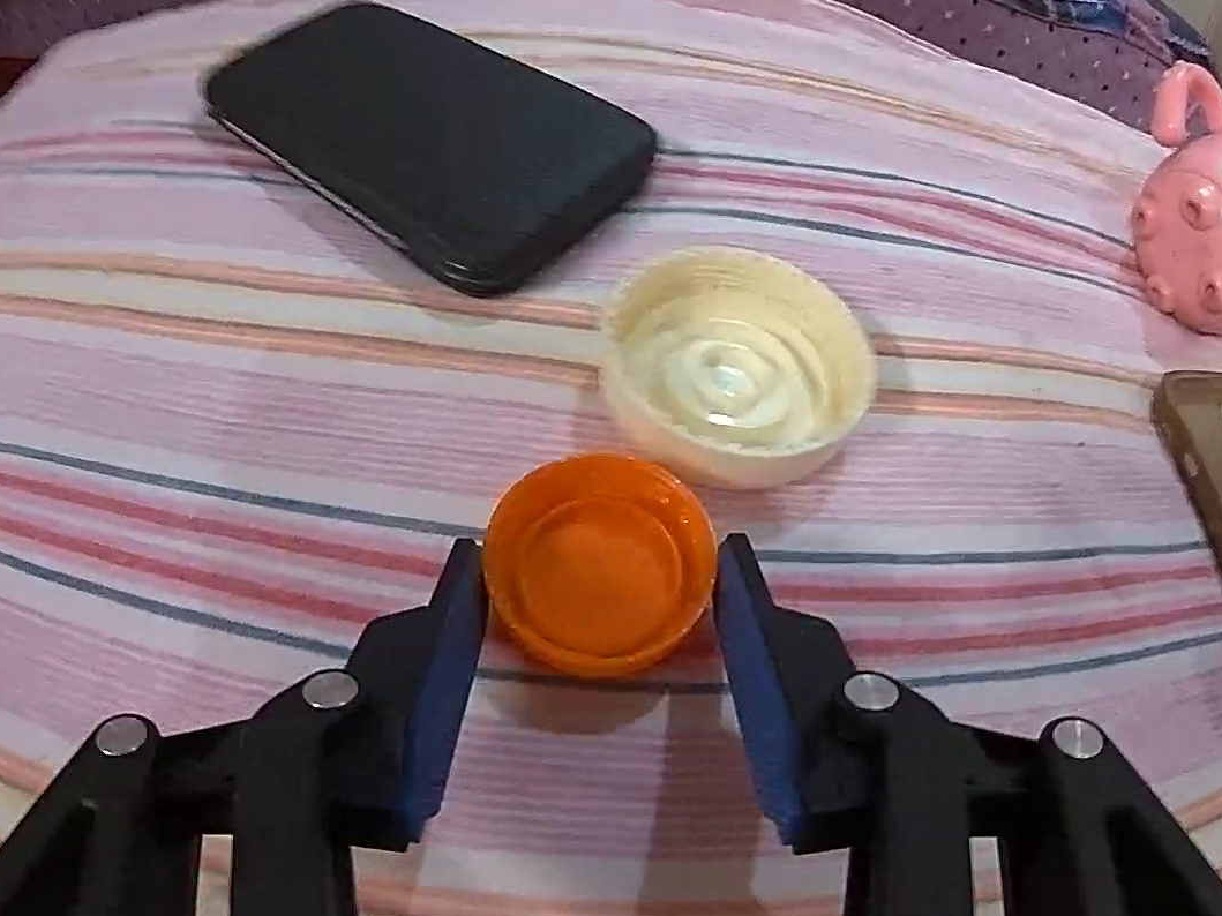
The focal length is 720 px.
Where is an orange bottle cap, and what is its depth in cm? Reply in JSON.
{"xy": [599, 564], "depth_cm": 12.2}
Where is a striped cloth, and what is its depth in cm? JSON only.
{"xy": [137, 458], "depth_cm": 13.4}
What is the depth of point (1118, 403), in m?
0.172
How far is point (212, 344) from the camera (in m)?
0.156
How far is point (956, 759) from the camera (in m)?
0.061
